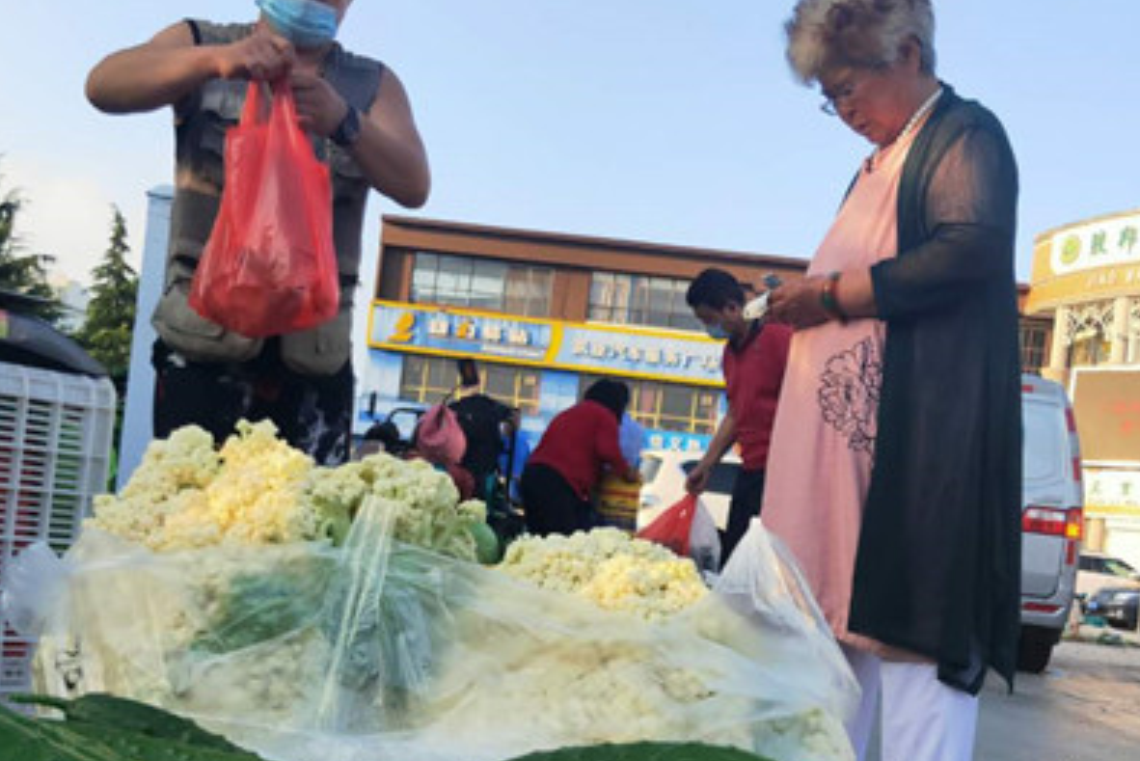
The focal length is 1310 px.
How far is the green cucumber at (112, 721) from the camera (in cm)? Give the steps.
Edges: (11, 699), (233, 745)
Actual size ≈ 33.6 cm
Size in pixels = √((233 − 11)² + (745 − 699)²) = 227 px
Distance from the camera = focal length × actual size ÷ size in pixels = 1310 × 33.6 ÷ 227 = 193.9 cm
